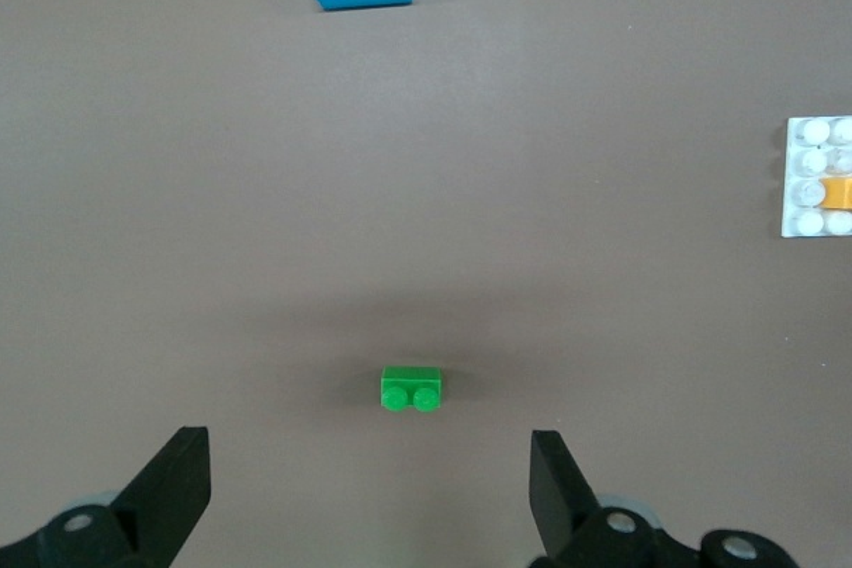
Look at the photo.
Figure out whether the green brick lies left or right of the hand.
right

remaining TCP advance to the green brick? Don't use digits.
thirty-nine centimetres

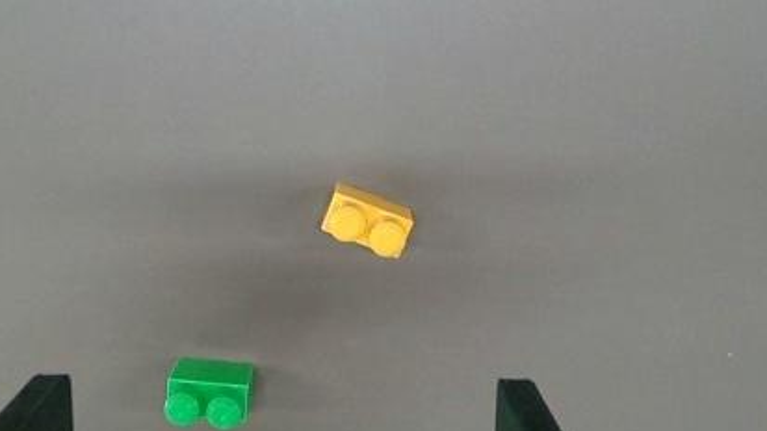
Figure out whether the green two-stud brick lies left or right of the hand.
left

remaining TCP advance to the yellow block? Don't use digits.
thirty-five centimetres

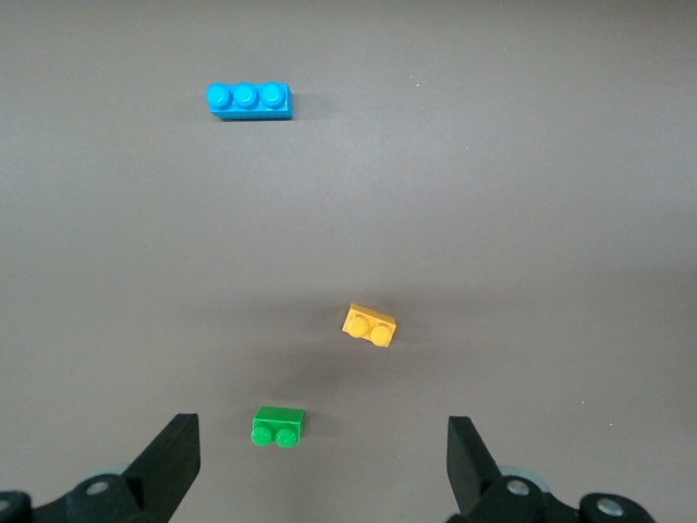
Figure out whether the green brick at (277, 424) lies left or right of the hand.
left

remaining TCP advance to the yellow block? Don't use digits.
thirty-six centimetres

